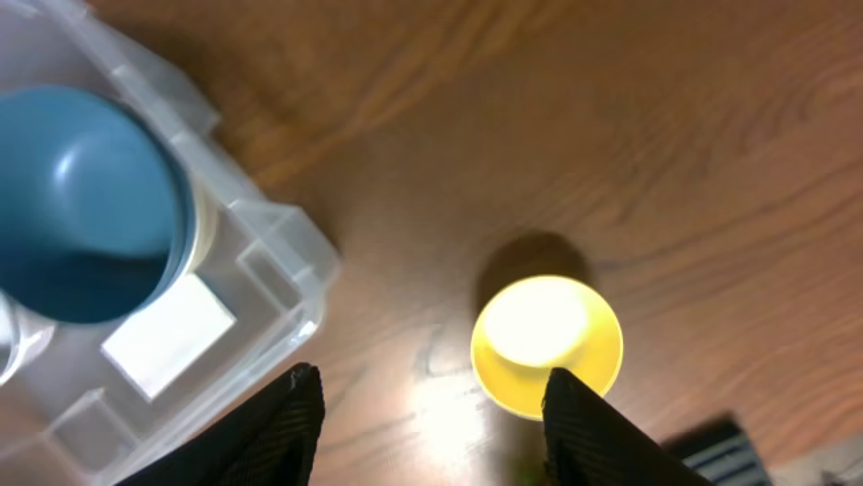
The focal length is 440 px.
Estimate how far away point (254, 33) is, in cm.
37.2
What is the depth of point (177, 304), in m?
0.409
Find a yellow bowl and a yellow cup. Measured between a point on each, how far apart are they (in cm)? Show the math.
Yellow bowl: at (514, 382), depth: about 38.1 cm
Yellow cup: at (546, 328), depth: about 38.8 cm
Difference in the image plane: about 5.5 cm
Depth difference = 38.8 - 38.1 = 0.7 cm
Distance = sqrt(difference in the image plane^2 + depth difference^2) = sqrt(5.5^2 + 0.7^2) = 5.5 cm
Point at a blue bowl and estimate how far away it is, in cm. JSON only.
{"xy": [97, 211], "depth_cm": 35.9}
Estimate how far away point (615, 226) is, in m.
0.374
